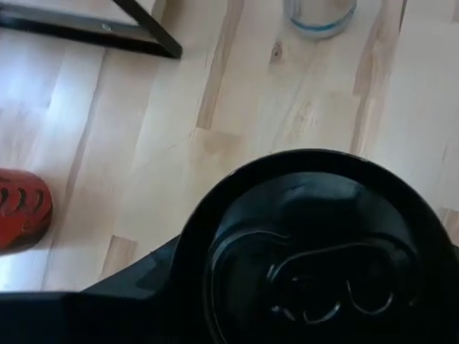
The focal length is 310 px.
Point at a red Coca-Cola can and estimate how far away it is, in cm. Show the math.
Location: (9, 200)
Edges: (9, 170), (9, 251)
Apparent size = 251 − 170 = 81 px
Real size ≈ 5.7 cm
Depth = focal length × real size / apparent size = 310 × 5.7 / 81 = 21.8 cm
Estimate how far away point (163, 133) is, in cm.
23.9
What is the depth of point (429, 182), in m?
0.21
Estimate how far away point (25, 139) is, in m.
0.26
